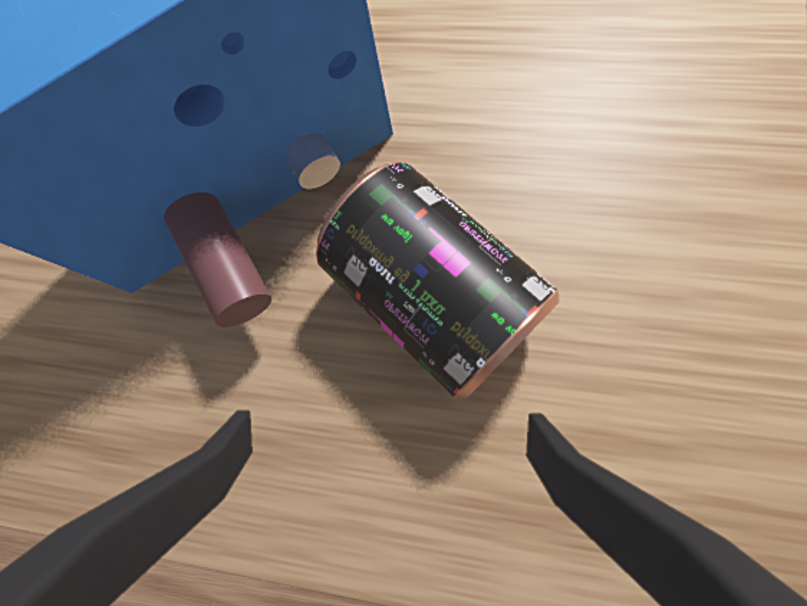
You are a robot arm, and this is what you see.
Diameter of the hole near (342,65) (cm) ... 1.6
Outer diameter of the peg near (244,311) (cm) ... 3.2
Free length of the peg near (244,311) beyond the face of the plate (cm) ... 6.9
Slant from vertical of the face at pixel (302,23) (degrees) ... 0
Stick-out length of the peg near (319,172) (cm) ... 1.7
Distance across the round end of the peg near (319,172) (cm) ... 2.7
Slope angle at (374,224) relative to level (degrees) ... 10
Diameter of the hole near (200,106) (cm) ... 2.3
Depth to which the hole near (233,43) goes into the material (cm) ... 0.4
